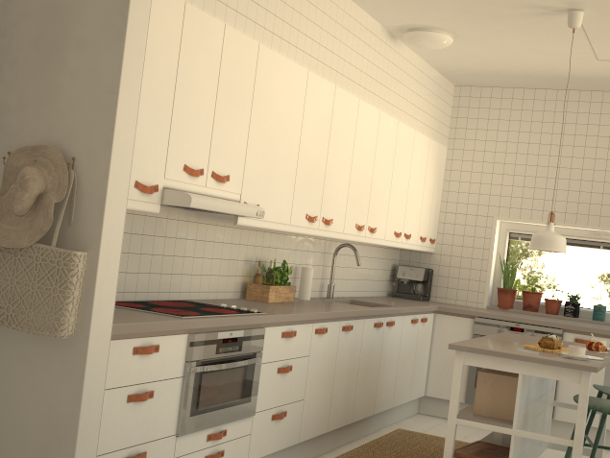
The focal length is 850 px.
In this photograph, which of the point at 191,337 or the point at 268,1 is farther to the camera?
the point at 268,1

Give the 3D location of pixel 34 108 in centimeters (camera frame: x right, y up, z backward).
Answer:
(-101, 45, -325)

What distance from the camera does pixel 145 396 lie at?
3457 millimetres

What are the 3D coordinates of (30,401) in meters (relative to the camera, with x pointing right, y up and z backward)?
(-1.00, -0.63, -3.16)

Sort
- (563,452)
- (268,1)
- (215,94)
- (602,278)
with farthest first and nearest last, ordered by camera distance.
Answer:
(602,278) → (563,452) → (268,1) → (215,94)

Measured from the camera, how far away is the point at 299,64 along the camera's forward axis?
4922mm

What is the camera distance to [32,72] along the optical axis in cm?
326

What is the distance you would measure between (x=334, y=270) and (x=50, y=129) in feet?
11.0

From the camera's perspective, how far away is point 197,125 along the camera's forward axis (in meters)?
4.04

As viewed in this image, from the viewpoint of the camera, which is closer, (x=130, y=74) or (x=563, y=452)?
(x=130, y=74)

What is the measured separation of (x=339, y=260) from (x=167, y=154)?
2902mm

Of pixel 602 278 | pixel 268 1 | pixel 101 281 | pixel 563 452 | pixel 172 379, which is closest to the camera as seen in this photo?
pixel 101 281

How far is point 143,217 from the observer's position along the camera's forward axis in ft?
14.1

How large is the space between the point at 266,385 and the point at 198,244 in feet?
2.91

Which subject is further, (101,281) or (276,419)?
(276,419)

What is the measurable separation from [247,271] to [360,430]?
1.51m

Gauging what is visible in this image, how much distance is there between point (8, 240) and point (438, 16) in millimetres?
3452

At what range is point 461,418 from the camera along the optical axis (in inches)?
181

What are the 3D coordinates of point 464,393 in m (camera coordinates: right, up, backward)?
(1.31, -1.35, -6.90)

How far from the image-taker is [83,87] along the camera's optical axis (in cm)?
315

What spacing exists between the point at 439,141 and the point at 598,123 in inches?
53.5

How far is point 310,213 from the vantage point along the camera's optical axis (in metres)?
5.24

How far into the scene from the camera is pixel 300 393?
4829mm
